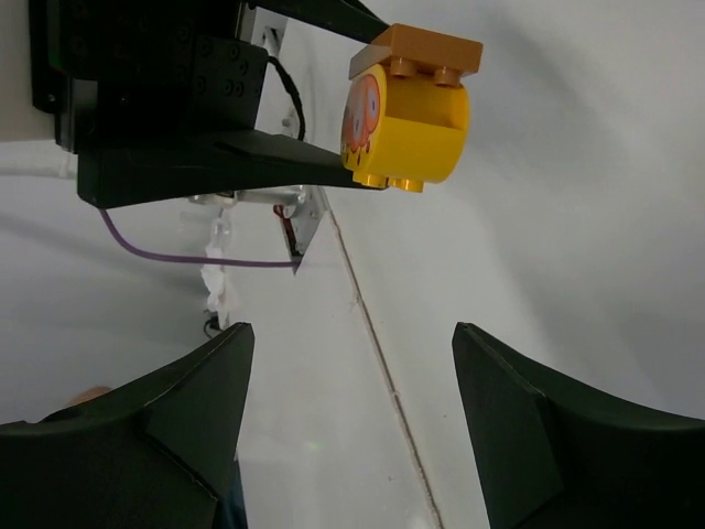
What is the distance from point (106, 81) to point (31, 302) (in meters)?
1.28

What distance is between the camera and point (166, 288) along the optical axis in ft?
4.17

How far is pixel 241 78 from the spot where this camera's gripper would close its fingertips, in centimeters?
12.6

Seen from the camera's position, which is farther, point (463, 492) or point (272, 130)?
point (272, 130)

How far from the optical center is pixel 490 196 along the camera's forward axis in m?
0.28

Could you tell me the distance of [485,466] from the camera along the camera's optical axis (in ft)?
0.38

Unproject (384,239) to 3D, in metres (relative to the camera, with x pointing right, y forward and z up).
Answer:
(0.023, 0.401, 0.028)

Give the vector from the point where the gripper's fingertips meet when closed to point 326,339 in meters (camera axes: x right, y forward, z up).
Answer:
(-0.036, 0.354, -0.060)

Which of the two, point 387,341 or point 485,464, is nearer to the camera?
point 485,464

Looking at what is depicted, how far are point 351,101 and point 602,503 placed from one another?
153mm

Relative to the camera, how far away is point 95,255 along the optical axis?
3.613ft

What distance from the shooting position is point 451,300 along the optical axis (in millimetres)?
319

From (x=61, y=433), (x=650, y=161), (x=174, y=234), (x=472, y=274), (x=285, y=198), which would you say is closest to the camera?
(x=61, y=433)

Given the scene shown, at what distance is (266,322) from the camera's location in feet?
2.35

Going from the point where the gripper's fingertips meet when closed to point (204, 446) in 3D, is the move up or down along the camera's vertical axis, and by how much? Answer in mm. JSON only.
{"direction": "down", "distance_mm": 20}

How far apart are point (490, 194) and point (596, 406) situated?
0.22m

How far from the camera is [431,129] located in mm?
142

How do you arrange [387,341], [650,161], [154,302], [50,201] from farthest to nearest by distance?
[154,302] > [50,201] > [387,341] > [650,161]

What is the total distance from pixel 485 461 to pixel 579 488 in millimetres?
51

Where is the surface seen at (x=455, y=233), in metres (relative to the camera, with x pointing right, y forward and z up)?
(0.069, 0.316, 0.027)

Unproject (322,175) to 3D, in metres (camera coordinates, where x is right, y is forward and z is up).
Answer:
(-0.016, 0.178, 0.039)

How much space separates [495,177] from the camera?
28.2cm

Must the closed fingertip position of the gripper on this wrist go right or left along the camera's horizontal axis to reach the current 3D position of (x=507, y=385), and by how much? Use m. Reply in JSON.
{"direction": "right", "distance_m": 0.036}

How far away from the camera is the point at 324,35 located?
1.726 feet

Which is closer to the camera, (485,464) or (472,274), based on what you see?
(485,464)

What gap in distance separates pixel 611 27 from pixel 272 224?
0.54m

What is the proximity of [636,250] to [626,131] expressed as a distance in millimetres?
58
